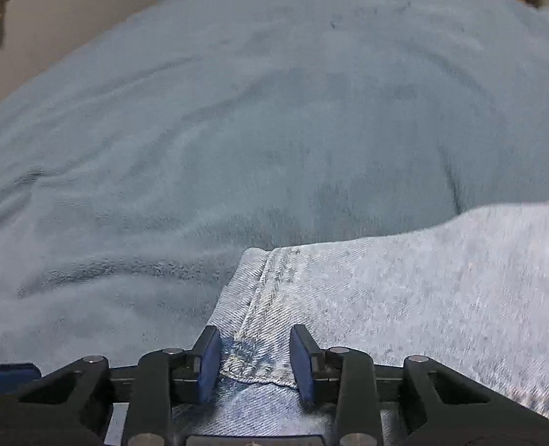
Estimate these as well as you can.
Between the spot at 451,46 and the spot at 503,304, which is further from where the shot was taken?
the spot at 451,46
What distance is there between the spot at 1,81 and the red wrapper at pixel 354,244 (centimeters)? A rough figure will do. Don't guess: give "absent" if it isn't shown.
absent
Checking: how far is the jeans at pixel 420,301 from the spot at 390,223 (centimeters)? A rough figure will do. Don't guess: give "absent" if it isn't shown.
~7 centimeters
